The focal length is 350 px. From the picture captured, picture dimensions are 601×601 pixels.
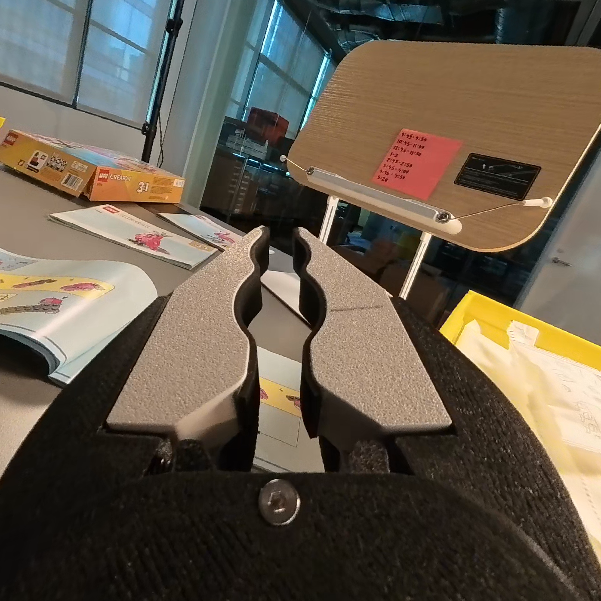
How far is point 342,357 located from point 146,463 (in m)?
0.043

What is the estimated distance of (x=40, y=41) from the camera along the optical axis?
2.301 m

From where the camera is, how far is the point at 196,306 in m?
0.092

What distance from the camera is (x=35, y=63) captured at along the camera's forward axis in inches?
92.28

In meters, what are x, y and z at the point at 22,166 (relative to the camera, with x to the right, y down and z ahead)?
(-0.459, -0.221, 0.525)

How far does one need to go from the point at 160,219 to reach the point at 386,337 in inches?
23.51

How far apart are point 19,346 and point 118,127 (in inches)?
142.75

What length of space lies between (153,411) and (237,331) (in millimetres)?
26

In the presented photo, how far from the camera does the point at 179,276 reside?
40.5cm

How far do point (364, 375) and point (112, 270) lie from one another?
27.6 cm

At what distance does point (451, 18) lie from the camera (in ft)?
10.854

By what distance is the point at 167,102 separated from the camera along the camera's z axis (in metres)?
3.281

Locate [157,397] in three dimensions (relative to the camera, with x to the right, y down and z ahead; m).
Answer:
(-0.029, 0.019, 0.070)

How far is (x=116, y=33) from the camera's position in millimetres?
2686

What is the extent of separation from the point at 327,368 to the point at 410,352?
0.065ft

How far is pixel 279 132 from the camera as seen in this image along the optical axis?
4.224m

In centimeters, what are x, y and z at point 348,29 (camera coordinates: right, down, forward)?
(58.8, -333.5, 394.6)

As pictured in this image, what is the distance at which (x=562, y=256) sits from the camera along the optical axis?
3378mm
